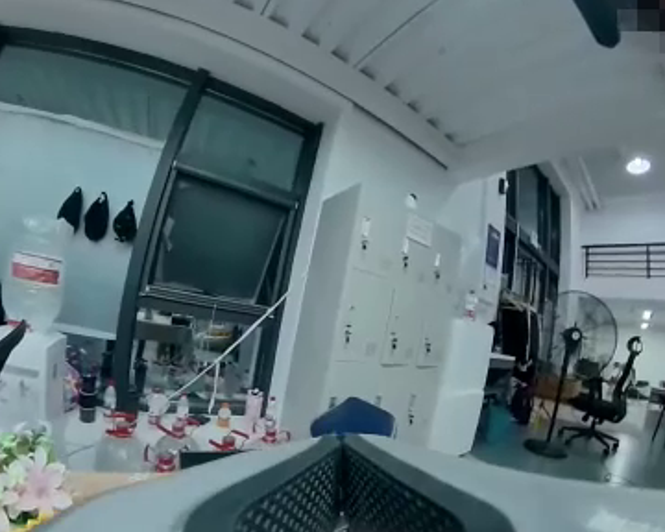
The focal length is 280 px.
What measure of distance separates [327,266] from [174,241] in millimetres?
1089

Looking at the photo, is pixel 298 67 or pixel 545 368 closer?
pixel 298 67

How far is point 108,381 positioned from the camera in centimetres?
124.4

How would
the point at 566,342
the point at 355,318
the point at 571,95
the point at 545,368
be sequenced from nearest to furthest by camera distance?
the point at 355,318 < the point at 571,95 < the point at 566,342 < the point at 545,368

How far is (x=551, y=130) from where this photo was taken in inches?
68.61

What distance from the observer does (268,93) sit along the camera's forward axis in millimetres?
1882

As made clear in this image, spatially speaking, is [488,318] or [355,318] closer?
[355,318]

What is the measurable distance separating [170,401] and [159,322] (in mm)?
517

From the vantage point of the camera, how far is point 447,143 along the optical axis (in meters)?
2.407

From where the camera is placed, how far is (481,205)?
9.353 ft

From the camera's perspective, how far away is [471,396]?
5.820 ft

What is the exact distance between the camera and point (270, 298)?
1931mm

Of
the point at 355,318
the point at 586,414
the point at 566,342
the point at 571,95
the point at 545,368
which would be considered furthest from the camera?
the point at 545,368

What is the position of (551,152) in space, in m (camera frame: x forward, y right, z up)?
(1.753, 1.652, 0.917)

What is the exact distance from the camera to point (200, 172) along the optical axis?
1.665 m

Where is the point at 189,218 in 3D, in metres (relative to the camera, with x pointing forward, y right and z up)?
(1.779, -0.959, 0.330)

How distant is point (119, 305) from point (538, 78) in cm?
308.5

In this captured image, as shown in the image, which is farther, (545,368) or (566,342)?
(545,368)

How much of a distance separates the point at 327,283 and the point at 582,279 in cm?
746.8

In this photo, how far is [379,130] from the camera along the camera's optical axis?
2119 millimetres

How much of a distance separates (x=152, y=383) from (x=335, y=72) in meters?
2.490

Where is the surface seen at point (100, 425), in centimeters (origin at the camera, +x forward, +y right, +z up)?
(108.0, -123.2, -79.8)

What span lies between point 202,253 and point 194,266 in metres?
0.105
